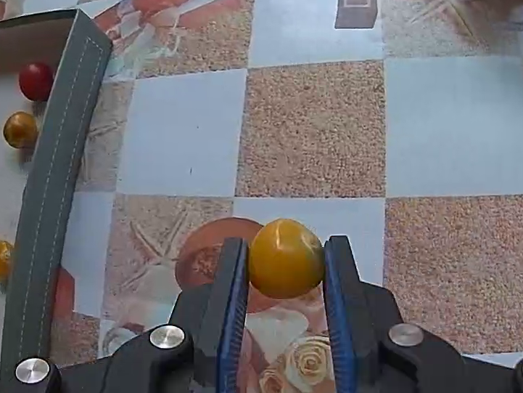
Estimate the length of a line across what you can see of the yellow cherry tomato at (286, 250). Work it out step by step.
Real size ≈ 2.2 cm
Opposite edges: (286, 219), (286, 298)
Size in pixels = 298 − 219 = 79 px
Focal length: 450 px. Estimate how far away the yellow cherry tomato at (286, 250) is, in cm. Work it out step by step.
Depth = focal length × real size / size in pixels = 450 × 2.2 / 79 = 12.5 cm
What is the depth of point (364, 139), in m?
0.190
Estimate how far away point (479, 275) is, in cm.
15.8
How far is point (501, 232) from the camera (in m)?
0.161
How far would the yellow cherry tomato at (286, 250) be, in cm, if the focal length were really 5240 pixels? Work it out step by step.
Depth = focal length × real size / size in pixels = 5240 × 2.2 / 79 = 145.9 cm
